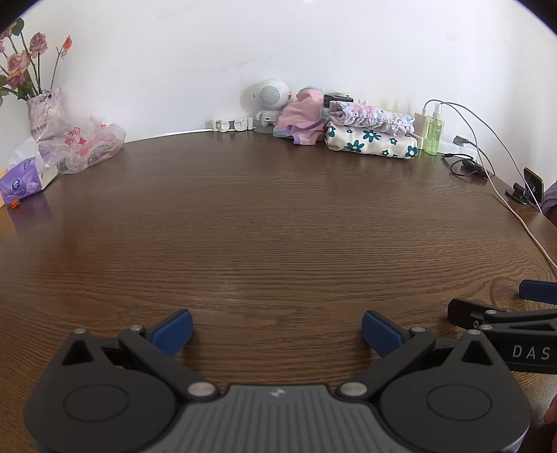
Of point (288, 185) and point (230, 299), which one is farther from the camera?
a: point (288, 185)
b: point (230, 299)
a
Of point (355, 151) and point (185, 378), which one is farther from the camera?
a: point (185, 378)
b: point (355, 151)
b
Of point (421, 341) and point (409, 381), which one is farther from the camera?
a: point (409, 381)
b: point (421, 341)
b
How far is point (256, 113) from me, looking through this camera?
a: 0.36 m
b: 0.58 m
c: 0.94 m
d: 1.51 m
b
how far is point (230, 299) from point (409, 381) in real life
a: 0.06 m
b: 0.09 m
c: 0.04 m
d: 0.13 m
d
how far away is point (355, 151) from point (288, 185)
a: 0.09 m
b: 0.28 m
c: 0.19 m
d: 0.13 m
c
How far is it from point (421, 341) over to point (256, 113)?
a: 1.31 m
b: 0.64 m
b
